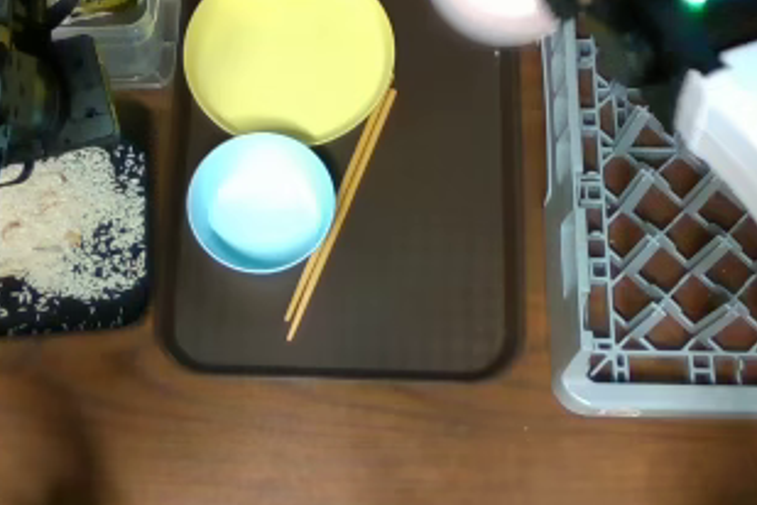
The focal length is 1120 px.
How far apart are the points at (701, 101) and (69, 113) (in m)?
0.370
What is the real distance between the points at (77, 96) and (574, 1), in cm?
32.1
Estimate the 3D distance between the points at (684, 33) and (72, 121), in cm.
36.3
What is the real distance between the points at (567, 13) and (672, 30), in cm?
19.5
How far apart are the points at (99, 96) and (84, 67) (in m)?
0.020
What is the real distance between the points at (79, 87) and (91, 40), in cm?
3.0
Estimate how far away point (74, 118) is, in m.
0.689
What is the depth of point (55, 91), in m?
0.651
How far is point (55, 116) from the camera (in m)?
0.658
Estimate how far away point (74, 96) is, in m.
0.689
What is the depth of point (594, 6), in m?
0.584
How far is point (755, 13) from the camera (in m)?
0.533
